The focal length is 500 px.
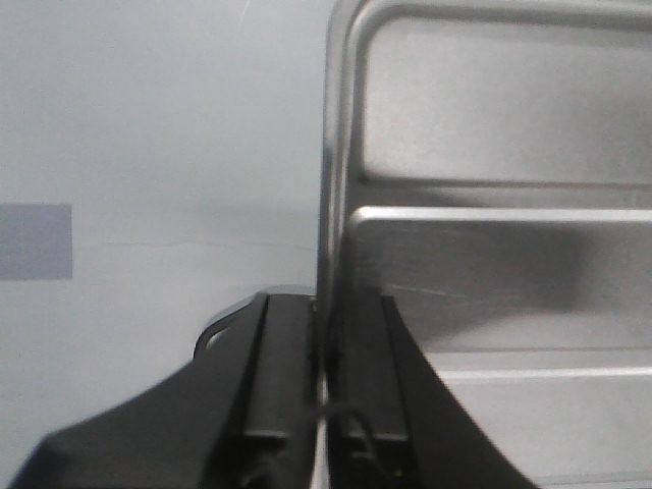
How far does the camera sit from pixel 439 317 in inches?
5.24

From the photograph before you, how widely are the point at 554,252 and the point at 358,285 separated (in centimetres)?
5.2

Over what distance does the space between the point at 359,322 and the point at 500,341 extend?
0.194 feet

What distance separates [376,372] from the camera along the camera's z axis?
0.262 feet

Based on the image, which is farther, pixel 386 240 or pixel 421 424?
pixel 386 240

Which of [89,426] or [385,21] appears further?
[385,21]

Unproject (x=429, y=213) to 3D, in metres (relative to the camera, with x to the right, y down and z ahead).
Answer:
(0.029, -0.002, 0.126)

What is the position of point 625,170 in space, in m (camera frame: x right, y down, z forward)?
(0.076, -0.013, 0.125)

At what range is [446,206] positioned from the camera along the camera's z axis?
12.6 centimetres

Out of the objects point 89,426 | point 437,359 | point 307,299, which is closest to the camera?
point 89,426

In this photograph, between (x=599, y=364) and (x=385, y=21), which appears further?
(x=599, y=364)

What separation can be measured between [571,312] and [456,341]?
0.030m

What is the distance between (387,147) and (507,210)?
34mm

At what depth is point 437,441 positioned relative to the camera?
63 mm

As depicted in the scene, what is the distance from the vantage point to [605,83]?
4.72 inches

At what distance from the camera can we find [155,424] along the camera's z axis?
61mm

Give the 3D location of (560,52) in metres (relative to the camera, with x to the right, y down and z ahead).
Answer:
(0.057, -0.039, 0.118)

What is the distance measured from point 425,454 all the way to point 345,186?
0.072 meters

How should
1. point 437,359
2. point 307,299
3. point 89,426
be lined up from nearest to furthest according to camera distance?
point 89,426
point 307,299
point 437,359

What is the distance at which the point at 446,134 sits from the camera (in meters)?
0.121

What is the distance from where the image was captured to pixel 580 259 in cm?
13.0

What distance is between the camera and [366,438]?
2.64 inches
